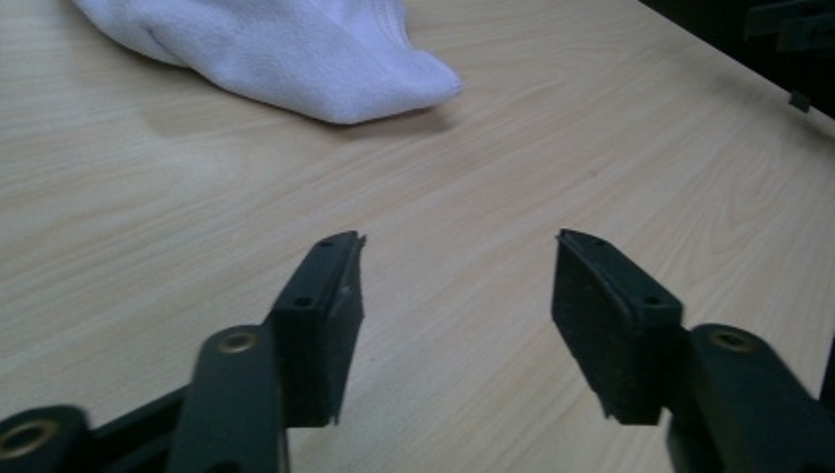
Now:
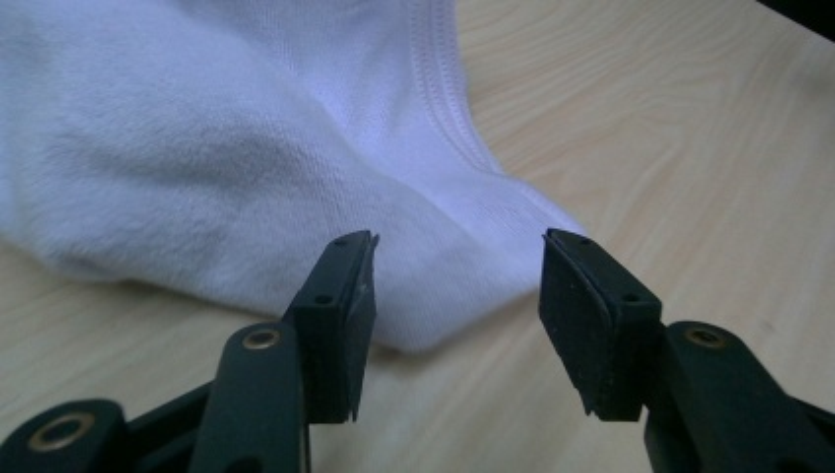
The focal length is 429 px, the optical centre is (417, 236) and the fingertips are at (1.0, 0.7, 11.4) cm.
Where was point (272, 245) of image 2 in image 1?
[260, 47]
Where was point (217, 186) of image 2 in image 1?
[230, 10]
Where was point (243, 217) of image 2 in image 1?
[244, 33]
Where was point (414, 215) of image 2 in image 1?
[348, 44]
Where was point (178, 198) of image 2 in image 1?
[207, 10]
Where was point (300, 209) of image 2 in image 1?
[278, 28]
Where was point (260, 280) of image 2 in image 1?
[251, 69]
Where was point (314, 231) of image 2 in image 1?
[285, 40]
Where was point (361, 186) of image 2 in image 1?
[316, 18]
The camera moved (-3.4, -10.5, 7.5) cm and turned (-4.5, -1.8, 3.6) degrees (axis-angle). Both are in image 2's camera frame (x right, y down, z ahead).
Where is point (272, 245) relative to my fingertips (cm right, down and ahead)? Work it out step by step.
Match in image 1: (260, 47)
Lens distortion: small
Without the rotation = (260, 47) rotated by (4.5, 1.8, -3.6) degrees = (257, 18)
Shift in y = 18 - 245 = -227 px
Pixels from centre = 18 - 236 = -218 px
Depth = (focal length * move down - pixels from centre * move ahead) / shift = (429 * (-10.5) - (-218) * 7.5) / (-227) = (-4504.5 - (-1635)) / (-227) = -2869.5 / (-227) = 12.6 cm
Right of the camera = (x - centre x) * depth / focal length = (272 - 417) * 12.6 / 429 = -4.3 cm
Down from the camera = (y - centre y) * depth / focal length = (245 - 236) * 12.6 / 429 = 0.3 cm
From the fingertips = (right, down, depth) - fingertips = (-4.3, 0.3, 12.6) - (1.0, 0.7, 11.4) = (-5.3, -0.4, 1.2) cm
Is that point where the fingertips would close? no
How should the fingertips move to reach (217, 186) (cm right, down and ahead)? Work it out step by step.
Match in image 1: (230, 10)
Lens distortion: small
Without the rotation = (230, 10) rotated by (4.5, 1.8, -3.6) degrees = (223, -19)
Shift in y = -19 - 186 = -205 px
Pixels from centre = -19 - 236 = -255 px
Depth = (focal length * move down - pixels from centre * move ahead) / shift = (429 * (-10.5) - (-255) * 7.5) / (-205) = (-4504.5 - (-1912.5)) / (-205) = -2592 / (-205) = 12.6 cm
Right of the camera = (x - centre x) * depth / focal length = (217 - 417) * 12.6 / 429 = -5.9 cm
Down from the camera = (y - centre y) * depth / focal length = (186 - 236) * 12.6 / 429 = -1.5 cm
From the fingertips = (right, down, depth) - fingertips = (-5.9, -1.5, 12.6) - (1.0, 0.7, 11.4) = (-6.9, -2.2, 1.2) cm
Is that point where the fingertips would close? no
